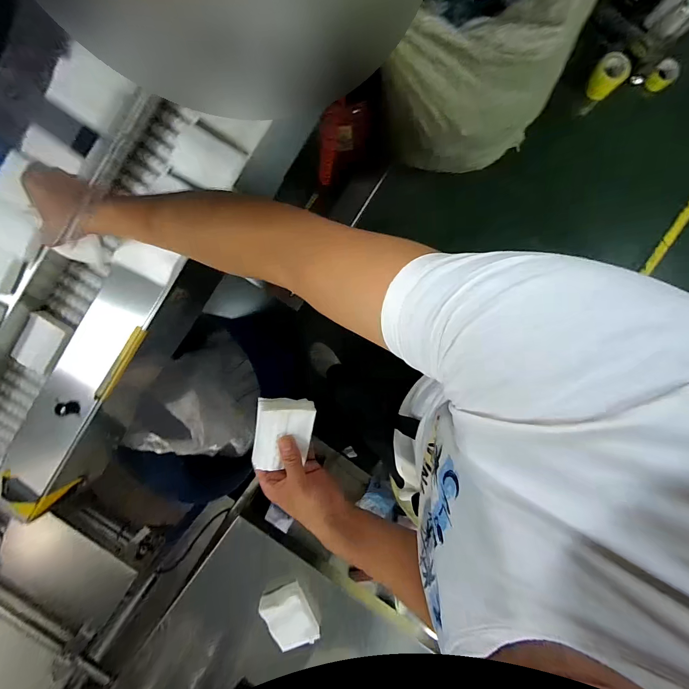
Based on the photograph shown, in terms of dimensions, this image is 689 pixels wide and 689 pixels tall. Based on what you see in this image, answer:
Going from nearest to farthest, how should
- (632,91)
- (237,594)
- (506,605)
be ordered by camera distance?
(506,605)
(237,594)
(632,91)

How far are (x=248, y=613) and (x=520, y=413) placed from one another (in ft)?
2.647

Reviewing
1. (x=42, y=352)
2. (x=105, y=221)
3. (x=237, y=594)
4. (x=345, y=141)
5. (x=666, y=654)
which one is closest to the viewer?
(x=666, y=654)

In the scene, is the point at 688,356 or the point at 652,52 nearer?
the point at 688,356

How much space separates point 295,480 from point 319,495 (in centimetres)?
3.9

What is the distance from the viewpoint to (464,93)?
706 mm

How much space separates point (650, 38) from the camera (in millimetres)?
1202

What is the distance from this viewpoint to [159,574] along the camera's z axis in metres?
0.974

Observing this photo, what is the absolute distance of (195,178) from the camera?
1.679 ft

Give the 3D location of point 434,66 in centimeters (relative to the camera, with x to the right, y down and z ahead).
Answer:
(17.6, -54.4, 62.9)

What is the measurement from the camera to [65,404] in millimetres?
540

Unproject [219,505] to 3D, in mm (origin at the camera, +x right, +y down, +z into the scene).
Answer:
(-449, 578, 1153)

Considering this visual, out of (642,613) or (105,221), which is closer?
(642,613)

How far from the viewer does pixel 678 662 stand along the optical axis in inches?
4.77

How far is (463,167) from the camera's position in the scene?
1.135 meters

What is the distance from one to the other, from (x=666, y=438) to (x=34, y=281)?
2.601ft

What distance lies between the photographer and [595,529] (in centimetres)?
14.2

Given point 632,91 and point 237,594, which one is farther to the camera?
point 632,91

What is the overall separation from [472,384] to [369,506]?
1084 mm

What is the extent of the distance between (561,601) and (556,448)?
0.075 m

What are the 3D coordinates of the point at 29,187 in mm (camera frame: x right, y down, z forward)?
(-370, -185, 378)

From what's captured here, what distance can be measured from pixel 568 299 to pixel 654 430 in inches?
2.55

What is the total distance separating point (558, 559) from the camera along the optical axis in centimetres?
15.6
